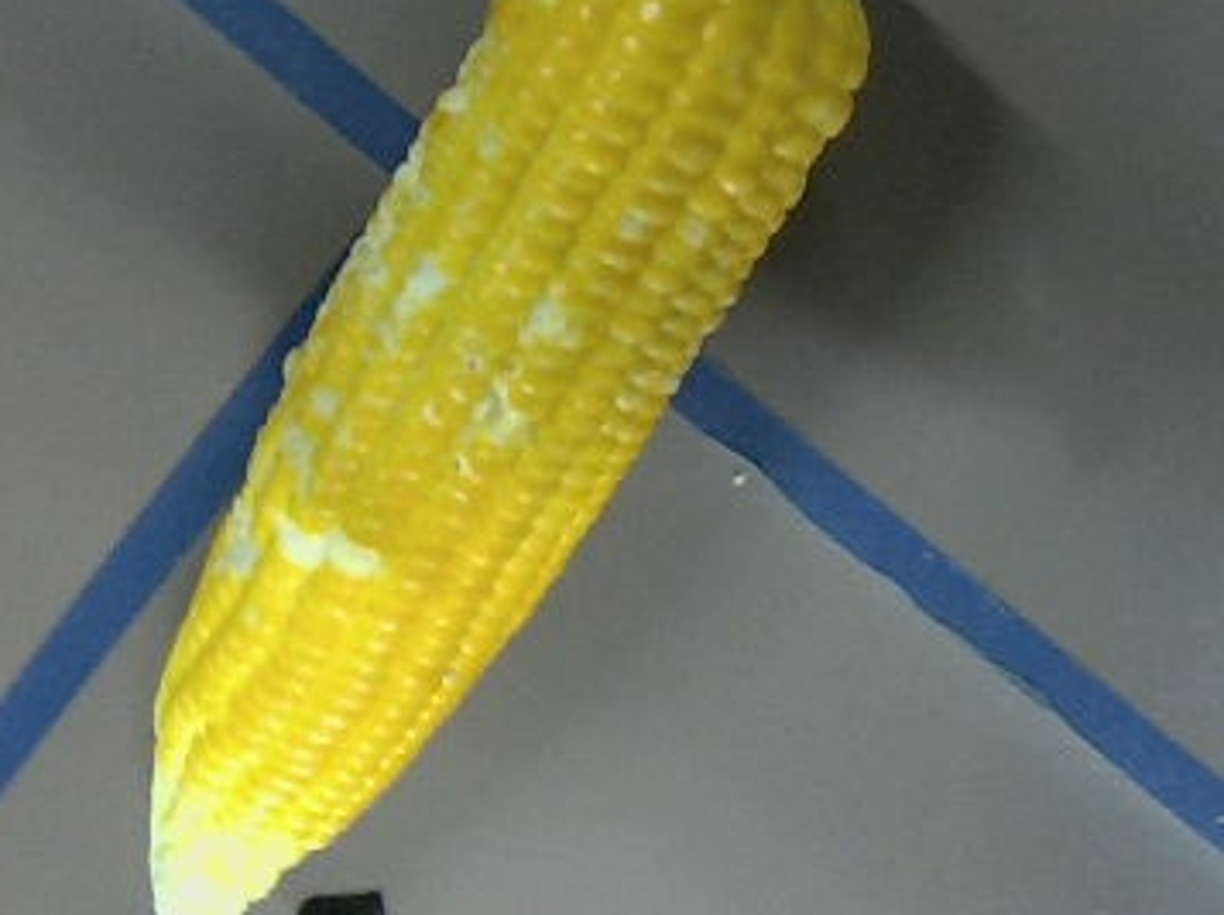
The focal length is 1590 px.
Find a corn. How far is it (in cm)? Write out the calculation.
Location: (509, 382)
Endpoints: (314, 322), (605, 503)
Apparent span = sqrt((605 - 314)^2 + (503 - 322)^2) = 343 px
True span ≈ 4.8 cm
Distance from the camera = focal length * true span / apparent span = 1590 * 4.8 / 343 = 22.3 cm
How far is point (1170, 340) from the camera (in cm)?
24.9
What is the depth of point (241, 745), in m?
0.231
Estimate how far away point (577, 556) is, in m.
0.265
